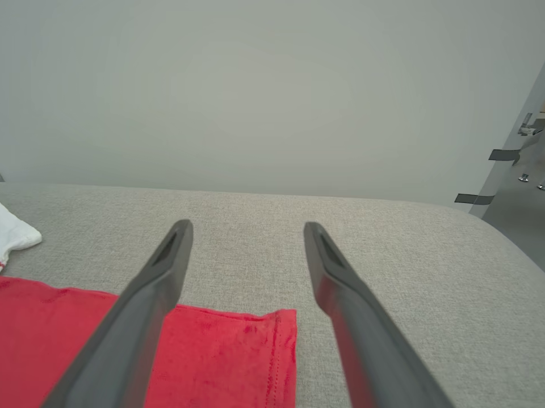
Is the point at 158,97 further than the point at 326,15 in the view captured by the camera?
Yes

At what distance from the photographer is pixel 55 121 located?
1.873ft

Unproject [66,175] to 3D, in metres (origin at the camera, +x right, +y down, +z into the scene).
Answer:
(-0.531, -0.073, 0.655)

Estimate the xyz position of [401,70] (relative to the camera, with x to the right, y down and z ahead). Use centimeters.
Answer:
(20.4, -21.3, 46.7)

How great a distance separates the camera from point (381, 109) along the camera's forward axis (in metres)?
0.503

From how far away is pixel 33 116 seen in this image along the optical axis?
0.568m

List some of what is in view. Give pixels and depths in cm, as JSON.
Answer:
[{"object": "plain pale wall", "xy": [239, 84], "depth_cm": 49.8}]

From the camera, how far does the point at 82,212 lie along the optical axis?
32.9cm

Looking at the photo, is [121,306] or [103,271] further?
[103,271]

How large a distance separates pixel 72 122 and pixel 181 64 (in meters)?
0.305

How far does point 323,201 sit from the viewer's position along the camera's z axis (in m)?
0.410

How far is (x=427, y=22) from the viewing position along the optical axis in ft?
1.401

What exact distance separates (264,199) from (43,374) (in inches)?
11.98

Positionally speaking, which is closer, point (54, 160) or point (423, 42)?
point (423, 42)

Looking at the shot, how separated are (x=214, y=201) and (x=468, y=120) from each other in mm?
445

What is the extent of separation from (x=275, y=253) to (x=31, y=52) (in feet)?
2.079

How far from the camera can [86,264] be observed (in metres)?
0.252

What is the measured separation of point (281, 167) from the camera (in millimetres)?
582
